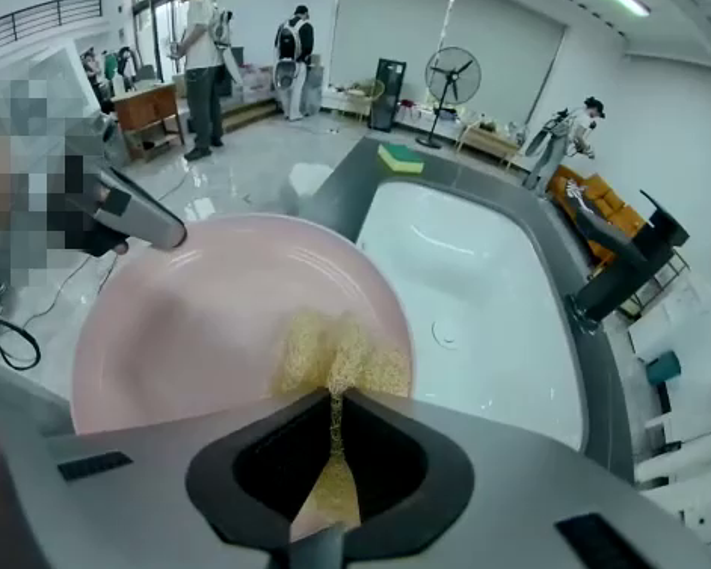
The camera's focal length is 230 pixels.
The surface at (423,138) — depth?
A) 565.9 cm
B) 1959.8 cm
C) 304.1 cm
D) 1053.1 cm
C
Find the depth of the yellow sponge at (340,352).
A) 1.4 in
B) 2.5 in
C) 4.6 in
C
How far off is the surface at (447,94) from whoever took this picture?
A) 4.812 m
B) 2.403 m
B
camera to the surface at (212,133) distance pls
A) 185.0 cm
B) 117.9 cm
A
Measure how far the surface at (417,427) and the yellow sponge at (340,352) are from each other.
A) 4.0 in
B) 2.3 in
B
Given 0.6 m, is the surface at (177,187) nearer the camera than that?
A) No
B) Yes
A
